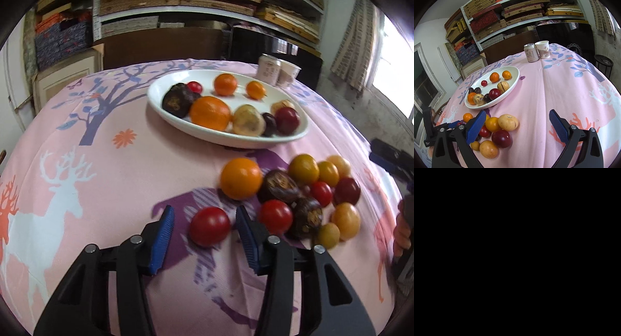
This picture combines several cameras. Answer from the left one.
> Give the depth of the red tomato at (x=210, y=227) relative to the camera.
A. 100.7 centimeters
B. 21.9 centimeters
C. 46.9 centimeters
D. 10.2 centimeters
D
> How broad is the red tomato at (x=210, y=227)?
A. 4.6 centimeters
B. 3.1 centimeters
B
